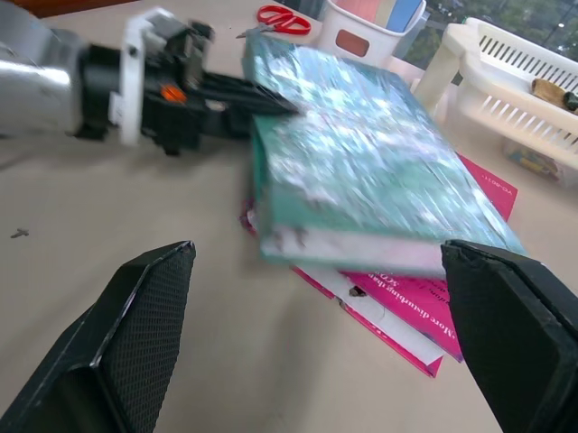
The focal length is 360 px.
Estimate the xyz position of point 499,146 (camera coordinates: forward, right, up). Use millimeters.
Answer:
(462, 281, 92)

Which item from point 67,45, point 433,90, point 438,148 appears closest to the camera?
point 67,45

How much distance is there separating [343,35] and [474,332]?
38.7cm

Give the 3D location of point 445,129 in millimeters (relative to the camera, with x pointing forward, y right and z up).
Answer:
(443, 201, 109)

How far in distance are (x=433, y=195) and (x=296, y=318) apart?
11.5 centimetres

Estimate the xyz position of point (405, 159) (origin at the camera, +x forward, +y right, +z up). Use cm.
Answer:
(24.7, 8.4, 4.0)

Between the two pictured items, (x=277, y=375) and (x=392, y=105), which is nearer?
(x=277, y=375)

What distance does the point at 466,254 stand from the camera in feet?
0.28

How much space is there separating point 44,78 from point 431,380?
0.27 metres

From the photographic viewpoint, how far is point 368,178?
21.6 centimetres

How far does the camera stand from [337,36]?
1.302ft

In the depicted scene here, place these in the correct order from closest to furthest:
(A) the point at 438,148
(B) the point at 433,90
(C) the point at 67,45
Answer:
(C) the point at 67,45
(A) the point at 438,148
(B) the point at 433,90

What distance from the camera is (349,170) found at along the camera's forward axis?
21.6cm

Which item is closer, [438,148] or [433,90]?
[438,148]

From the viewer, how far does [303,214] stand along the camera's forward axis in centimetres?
17.6

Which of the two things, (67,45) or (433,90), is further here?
(433,90)

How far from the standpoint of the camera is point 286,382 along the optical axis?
7.36 inches

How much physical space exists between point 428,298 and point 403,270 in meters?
0.04

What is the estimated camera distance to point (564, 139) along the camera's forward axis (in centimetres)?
33.8

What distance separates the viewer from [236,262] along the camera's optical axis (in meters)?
0.23

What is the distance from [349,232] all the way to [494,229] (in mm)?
102

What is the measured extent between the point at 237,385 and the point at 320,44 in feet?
1.26

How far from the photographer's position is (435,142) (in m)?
0.28
